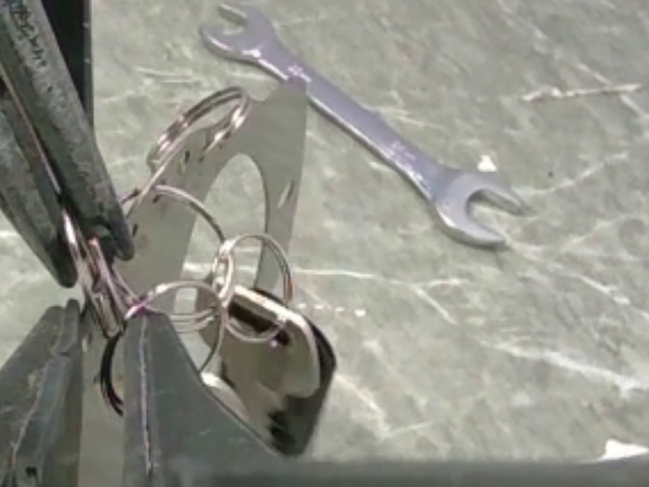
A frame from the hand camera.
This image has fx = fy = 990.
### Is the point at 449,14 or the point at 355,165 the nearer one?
the point at 355,165

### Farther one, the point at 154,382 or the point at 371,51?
the point at 371,51

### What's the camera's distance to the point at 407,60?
64.0 centimetres

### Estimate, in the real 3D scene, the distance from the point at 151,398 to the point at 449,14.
60.3 centimetres

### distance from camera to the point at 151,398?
10.4 centimetres

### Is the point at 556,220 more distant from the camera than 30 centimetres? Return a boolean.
true

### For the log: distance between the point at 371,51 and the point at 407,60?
2.4 centimetres

